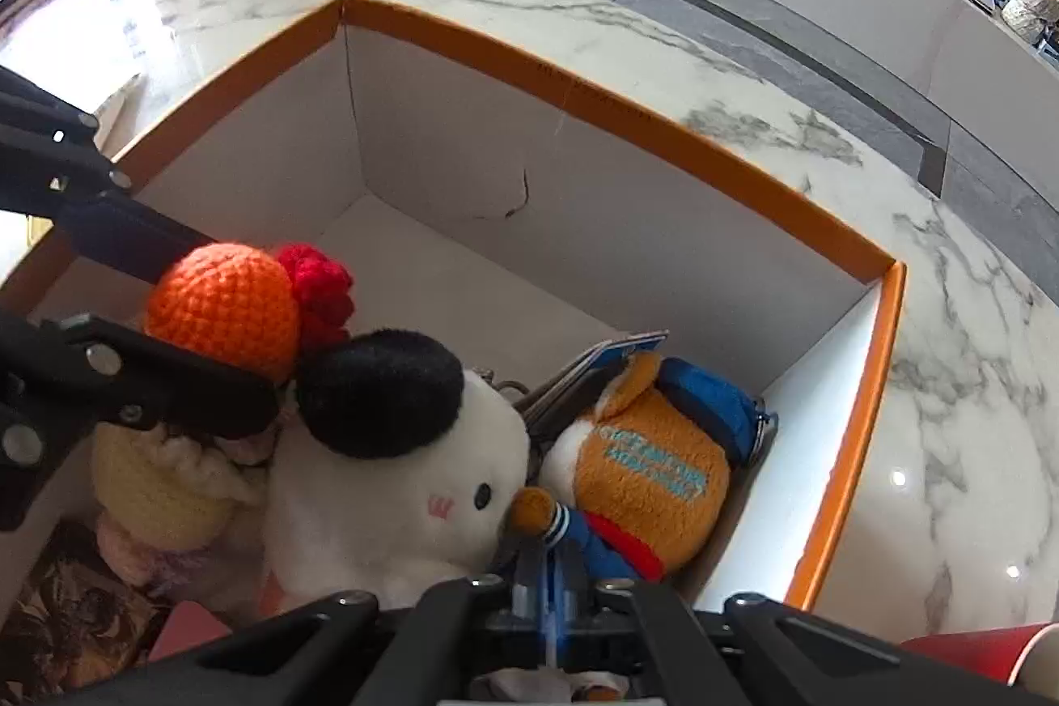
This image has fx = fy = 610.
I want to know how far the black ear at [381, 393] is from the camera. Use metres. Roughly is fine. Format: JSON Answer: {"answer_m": 0.13}
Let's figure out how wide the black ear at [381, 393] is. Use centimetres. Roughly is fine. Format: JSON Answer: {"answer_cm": 4}
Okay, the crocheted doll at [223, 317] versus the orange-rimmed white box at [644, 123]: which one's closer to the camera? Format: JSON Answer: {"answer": "crocheted doll"}
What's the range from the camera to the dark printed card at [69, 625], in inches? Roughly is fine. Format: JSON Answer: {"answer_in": 6}
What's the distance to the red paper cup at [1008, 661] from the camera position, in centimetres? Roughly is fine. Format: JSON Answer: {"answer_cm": 14}
